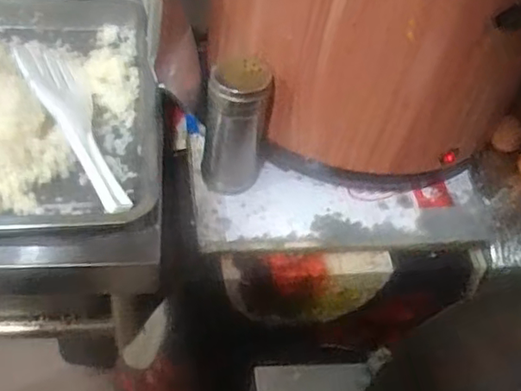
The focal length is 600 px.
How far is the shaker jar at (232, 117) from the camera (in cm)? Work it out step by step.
Endpoints: (243, 57), (230, 194)
Actual size ≈ 14.8 cm
Apparent size = sqrt((243 - 230)^2 + (194 - 57)^2) = 138 px
Distance from the camera = focal length * actual size / apparent size = 600 * 14.8 / 138 = 64.3 cm
